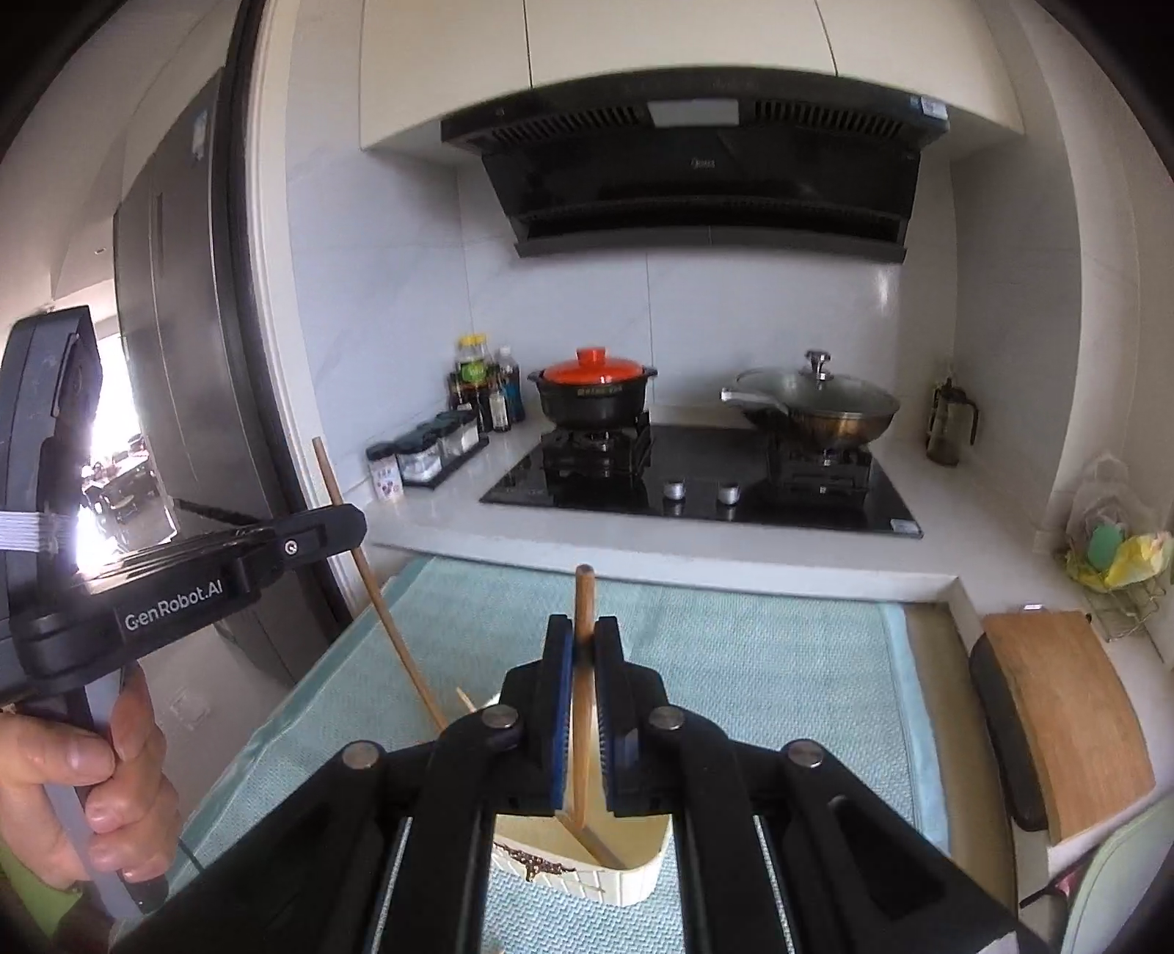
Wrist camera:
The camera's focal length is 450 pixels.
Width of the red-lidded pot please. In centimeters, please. Approximately 20.3 centimetres.
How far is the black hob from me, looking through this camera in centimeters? Its depth is about 79.9 centimetres.
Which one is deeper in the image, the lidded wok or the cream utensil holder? The lidded wok is farther.
